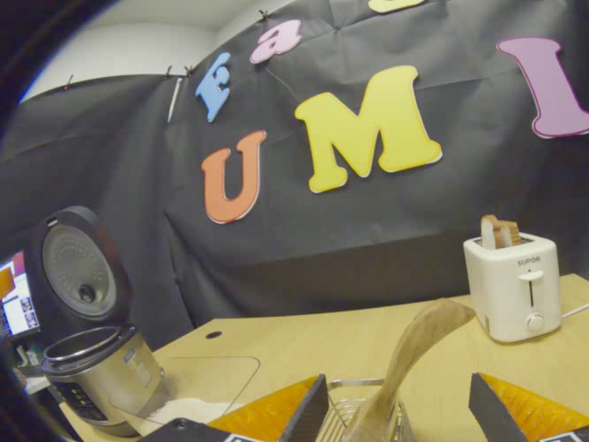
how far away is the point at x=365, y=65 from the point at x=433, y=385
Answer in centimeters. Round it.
83 centimeters.
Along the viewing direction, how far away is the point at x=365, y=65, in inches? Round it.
27 inches.
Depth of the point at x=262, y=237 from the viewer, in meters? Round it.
0.87 meters.
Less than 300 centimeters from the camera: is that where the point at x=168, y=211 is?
Yes.
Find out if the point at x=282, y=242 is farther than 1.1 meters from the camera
No.
